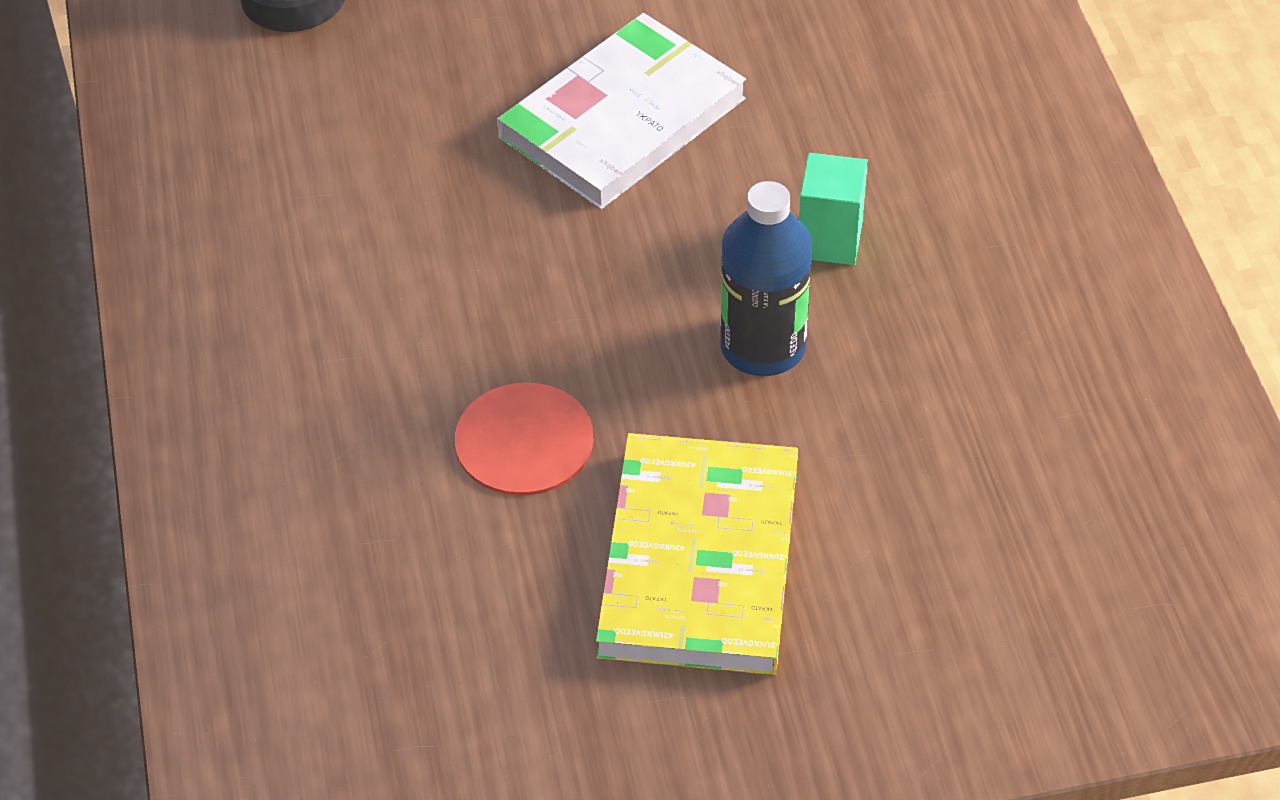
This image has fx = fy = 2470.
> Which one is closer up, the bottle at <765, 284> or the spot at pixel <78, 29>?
The bottle at <765, 284>
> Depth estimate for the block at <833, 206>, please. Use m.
~1.88 m
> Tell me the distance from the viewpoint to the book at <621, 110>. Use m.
~2.00 m
